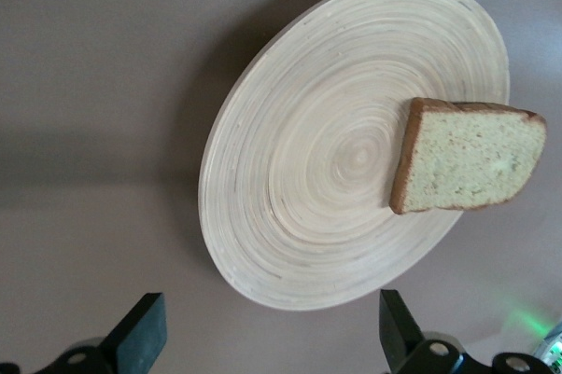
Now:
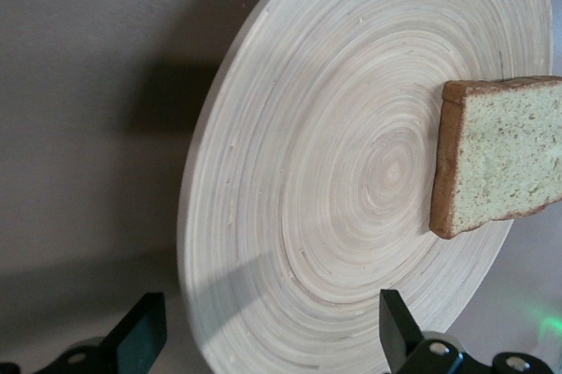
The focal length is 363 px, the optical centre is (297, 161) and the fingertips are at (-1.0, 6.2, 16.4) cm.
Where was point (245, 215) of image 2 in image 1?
[243, 166]
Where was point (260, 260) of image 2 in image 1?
[250, 196]
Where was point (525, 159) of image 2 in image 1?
[470, 166]
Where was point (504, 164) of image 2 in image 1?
[452, 167]
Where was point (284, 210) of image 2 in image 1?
[271, 168]
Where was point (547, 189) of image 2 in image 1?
[489, 193]
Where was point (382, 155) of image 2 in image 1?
[352, 143]
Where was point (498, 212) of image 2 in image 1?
[443, 202]
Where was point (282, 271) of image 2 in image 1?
[265, 207]
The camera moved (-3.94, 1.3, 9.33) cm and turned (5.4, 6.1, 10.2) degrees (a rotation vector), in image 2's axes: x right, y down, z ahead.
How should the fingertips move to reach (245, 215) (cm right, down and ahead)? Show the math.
Match in image 1: (243, 166)
Lens distortion: small
With the camera's turn undone = (243, 166) rotated by (-5.4, -6.1, -10.2) degrees = (207, 214)
Disparity in x = 207 - 245 = -38 px
Pixels from centre = 207 - 297 = -90 px
Depth = (focal length * move right - pixels from centre * move ahead) / disparity = (363 * (-3.94) - (-90) * 9.33) / (-38) = (-1430.22 - (-839.7)) / (-38) = -590.52 / (-38) = 15.5 cm
Right of the camera = (x - centre x) * depth / focal length = (245 - 297) * 15.5 / 363 = -2.2 cm
Down from the camera = (y - centre y) * depth / focal length = (215 - 161) * 15.5 / 363 = 2.3 cm
Offset = (right, down, depth) - fingertips = (-2.2, 2.3, 15.5) - (-1.0, 6.2, 16.4) = (-1.2, -3.9, -0.9) cm
Would closing now pinch that exact spot? no
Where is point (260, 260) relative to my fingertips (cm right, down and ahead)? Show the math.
Match in image 1: (250, 196)
Lens distortion: small
With the camera's turn undone = (250, 196) rotated by (-5.4, -6.1, -10.2) degrees = (220, 243)
Disparity in x = 220 - 260 = -40 px
Pixels from centre = 220 - 297 = -77 px
Depth = (focal length * move right - pixels from centre * move ahead) / disparity = (363 * (-3.94) - (-77) * 9.33) / (-40) = (-1430.22 - (-718.41)) / (-40) = -711.81 / (-40) = 17.8 cm
Right of the camera = (x - centre x) * depth / focal length = (260 - 297) * 17.8 / 363 = -1.8 cm
Down from the camera = (y - centre y) * depth / focal length = (260 - 161) * 17.8 / 363 = 4.9 cm
Offset = (right, down, depth) - fingertips = (-1.8, 4.9, 17.8) - (-1.0, 6.2, 16.4) = (-0.8, -1.3, 1.4) cm
Would closing now pinch that exact spot? maybe
